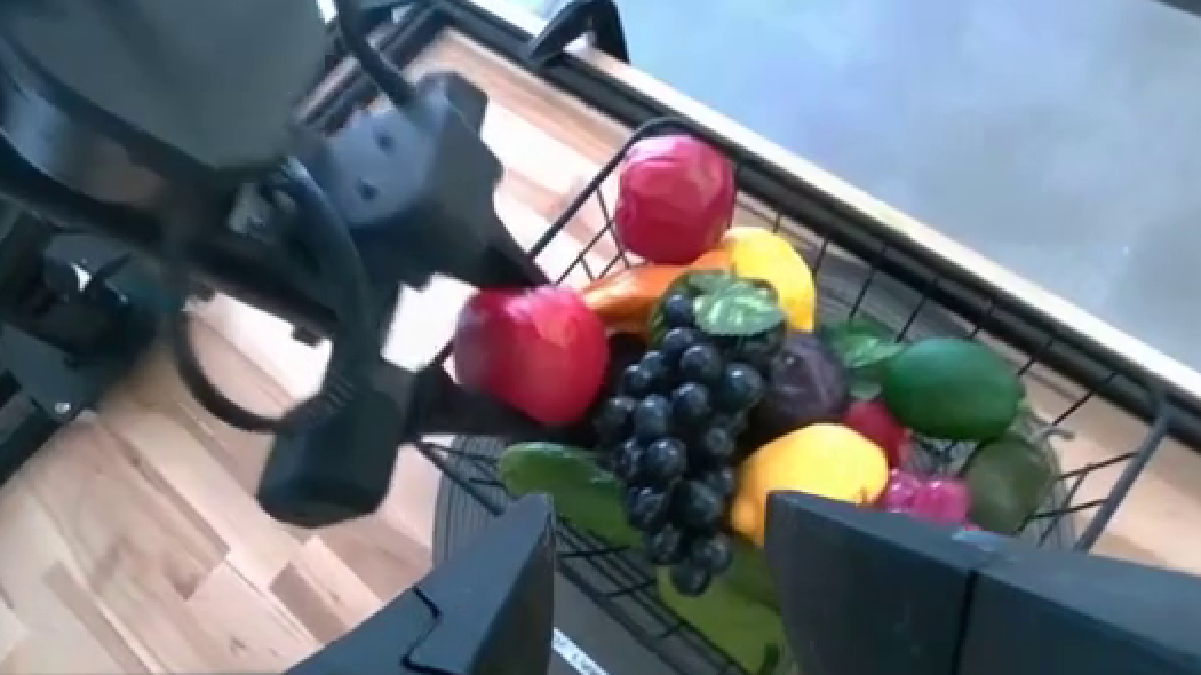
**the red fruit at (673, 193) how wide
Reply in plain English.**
For the red fruit at (673, 193), the width is 58 millimeters.

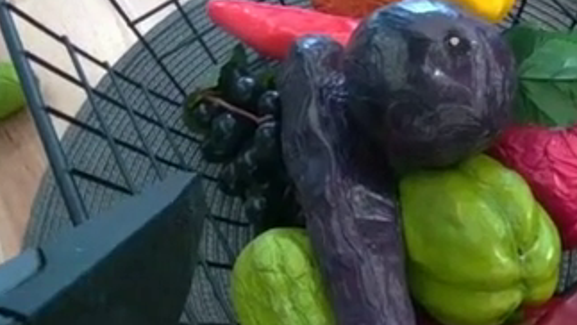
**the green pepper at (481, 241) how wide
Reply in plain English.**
For the green pepper at (481, 241), the width is 55 millimeters.

